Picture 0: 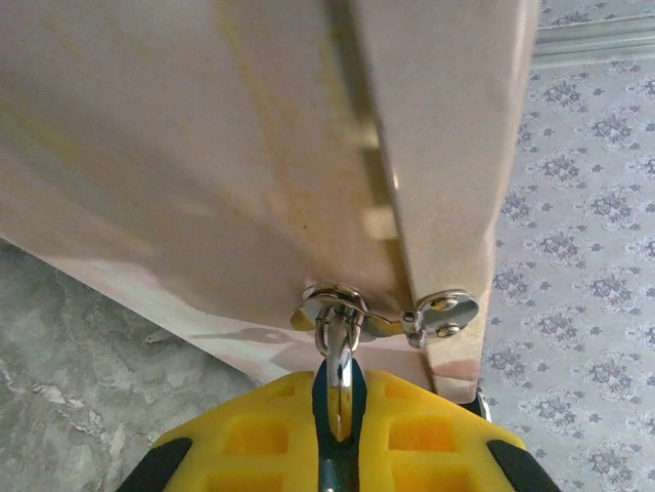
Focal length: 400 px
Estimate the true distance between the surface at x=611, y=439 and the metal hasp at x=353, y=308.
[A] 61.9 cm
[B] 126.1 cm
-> [A] 61.9 cm
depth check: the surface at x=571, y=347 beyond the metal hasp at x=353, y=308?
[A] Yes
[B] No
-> [A] Yes
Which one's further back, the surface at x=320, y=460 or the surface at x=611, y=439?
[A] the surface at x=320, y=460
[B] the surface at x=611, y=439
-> [B] the surface at x=611, y=439
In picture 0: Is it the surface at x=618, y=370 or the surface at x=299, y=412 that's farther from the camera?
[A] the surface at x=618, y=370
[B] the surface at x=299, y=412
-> [A] the surface at x=618, y=370
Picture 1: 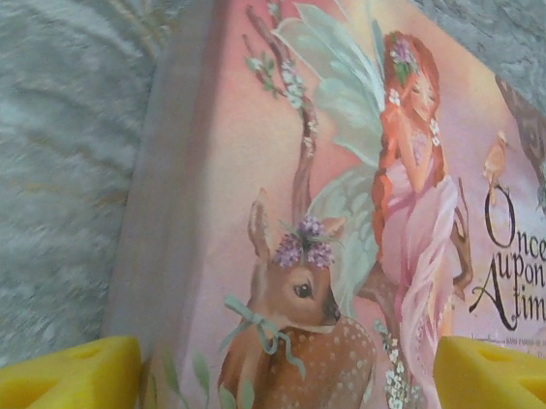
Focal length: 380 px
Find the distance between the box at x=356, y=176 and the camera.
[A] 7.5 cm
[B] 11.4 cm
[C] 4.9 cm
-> [B] 11.4 cm
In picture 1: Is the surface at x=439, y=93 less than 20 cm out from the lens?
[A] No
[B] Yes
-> [B] Yes
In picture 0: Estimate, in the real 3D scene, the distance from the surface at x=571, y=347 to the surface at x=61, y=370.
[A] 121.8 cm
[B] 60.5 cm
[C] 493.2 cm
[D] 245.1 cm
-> [B] 60.5 cm
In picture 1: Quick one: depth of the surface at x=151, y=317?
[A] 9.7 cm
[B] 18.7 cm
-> [A] 9.7 cm
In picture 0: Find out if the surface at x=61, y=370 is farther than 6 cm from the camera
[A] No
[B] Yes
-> [B] Yes
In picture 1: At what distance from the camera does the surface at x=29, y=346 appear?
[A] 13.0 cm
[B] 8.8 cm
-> [A] 13.0 cm
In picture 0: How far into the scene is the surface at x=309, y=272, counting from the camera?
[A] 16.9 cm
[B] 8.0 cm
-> [B] 8.0 cm
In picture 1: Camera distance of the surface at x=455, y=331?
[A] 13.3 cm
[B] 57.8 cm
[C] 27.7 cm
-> [A] 13.3 cm
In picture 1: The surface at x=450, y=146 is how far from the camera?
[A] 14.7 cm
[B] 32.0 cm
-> [A] 14.7 cm
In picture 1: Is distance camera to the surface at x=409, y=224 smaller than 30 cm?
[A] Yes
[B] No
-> [A] Yes
